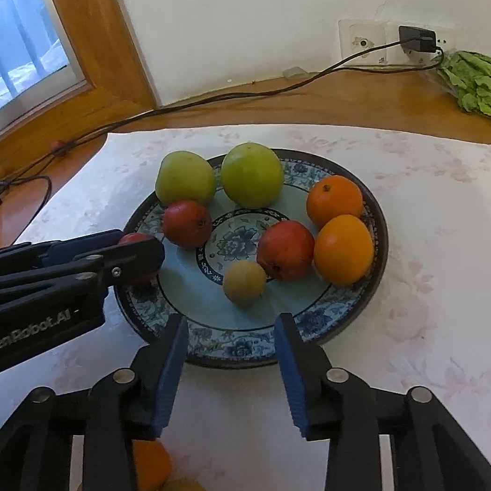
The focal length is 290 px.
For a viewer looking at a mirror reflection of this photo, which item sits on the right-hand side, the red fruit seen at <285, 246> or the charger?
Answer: The red fruit
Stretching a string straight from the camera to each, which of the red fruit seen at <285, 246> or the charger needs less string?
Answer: The red fruit
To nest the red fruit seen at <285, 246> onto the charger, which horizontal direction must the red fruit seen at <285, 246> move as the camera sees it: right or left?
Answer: Right
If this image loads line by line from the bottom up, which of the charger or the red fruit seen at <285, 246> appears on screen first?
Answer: The red fruit
